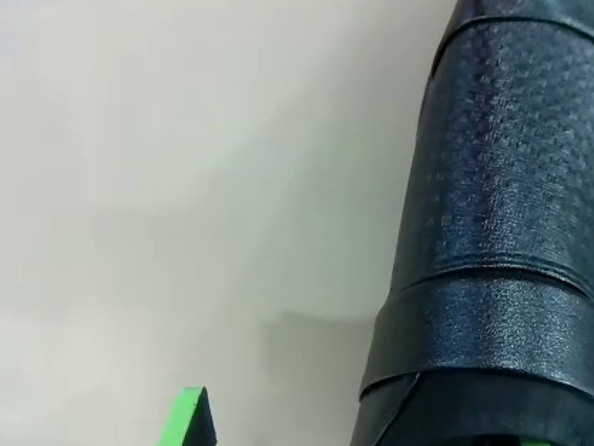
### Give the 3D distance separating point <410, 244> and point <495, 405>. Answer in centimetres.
5.0 centimetres

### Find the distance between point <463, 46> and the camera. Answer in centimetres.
13.7 centimetres

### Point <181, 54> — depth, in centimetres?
18.7 centimetres

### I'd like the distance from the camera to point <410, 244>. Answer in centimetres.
13.3 centimetres

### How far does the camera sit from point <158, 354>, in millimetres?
216 millimetres

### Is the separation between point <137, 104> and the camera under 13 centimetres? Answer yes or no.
No

